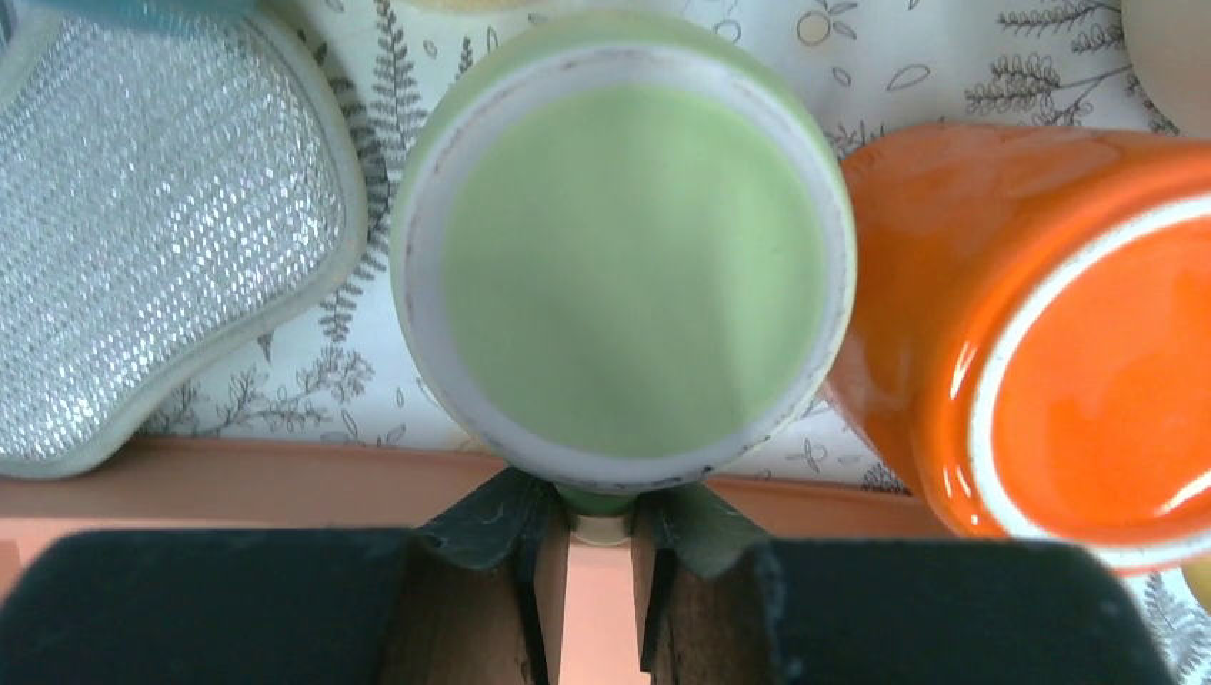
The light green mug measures 5.8 centimeters across.
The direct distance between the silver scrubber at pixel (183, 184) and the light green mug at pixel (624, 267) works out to 13.5 centimeters.
